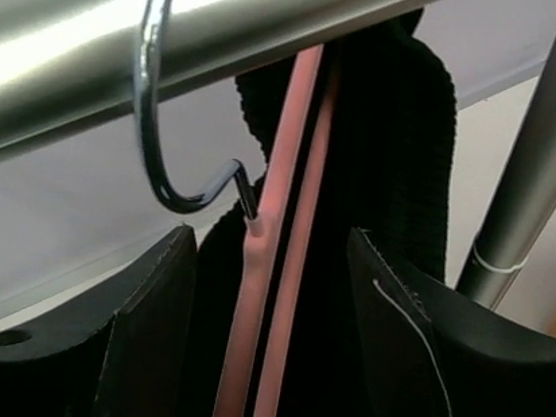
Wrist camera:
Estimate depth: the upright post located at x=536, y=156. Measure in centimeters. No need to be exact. 15
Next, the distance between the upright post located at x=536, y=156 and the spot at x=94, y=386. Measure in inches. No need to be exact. 5
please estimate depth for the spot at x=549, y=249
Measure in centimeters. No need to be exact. 59
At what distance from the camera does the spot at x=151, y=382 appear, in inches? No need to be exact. 4
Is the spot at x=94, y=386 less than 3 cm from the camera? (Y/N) N.
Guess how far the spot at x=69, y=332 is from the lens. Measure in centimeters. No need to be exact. 8
